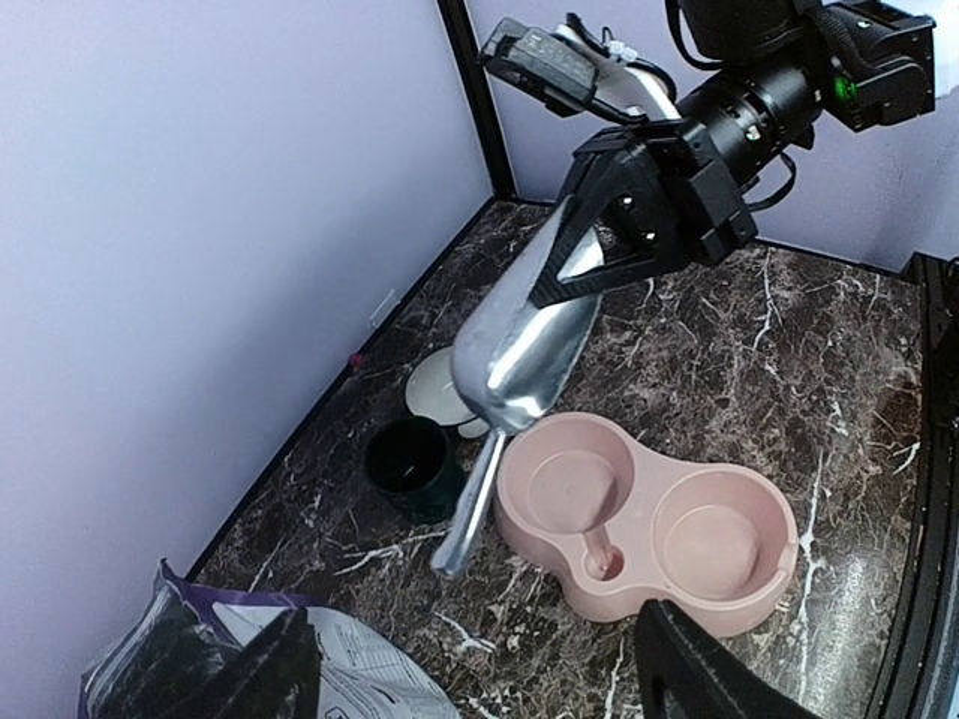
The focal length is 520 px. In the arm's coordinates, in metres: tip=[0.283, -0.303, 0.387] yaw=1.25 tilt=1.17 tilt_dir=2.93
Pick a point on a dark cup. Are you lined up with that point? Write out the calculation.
Dark cup: pixel (400, 456)
Spot straight below the gripper: (590, 712)
Gap right in the image ≈ -0.164 m
Gap up in the image ≈ 0.263 m
Image right, in the arm's axes = (cos(yaw), sin(yaw)) = (cos(1.25), sin(1.25)) = (0.315, 0.949)
Image up, in the arm's axes = (-sin(yaw), cos(yaw)) = (-0.949, 0.315)
Move = gap right × image right + gap up × image up = -0.164 × (0.315, 0.949) + 0.263 × (-0.949, 0.315) = (-0.301, -0.073) m
Goal = tip + move = (0.283, -0.303) + (-0.301, -0.073) = (-0.018, -0.376) m
Distance to move = √((-0.301)² + (-0.073)²) = 0.310 m
Lined up (within 0.02 m)? 0.310 ≥ 0.02, so no
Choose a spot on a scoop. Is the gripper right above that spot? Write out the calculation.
Scoop: pixel (517, 351)
Spot straight below the gripper: (590, 712)
Gap right in the image ≈ 0.003 m
Gap up in the image ≈ 0.137 m
Image right, in the arm's axes = (cos(yaw), sin(yaw)) = (cos(1.25), sin(1.25)) = (0.315, 0.949)
Image up, in the arm's axes = (-sin(yaw), cos(yaw)) = (-0.949, 0.315)
Move = gap right × image right + gap up × image up = 0.003 × (0.315, 0.949) + 0.137 × (-0.949, 0.315) = (-0.129, 0.046) m
Goal = tip + move = (0.283, -0.303) + (-0.129, 0.046) = (0.154, -0.257) m
Distance to move = √((-0.129)² + 0.046²) = 0.137 m
Lined up (within 0.02 m)? 0.137 ≥ 0.02, so no
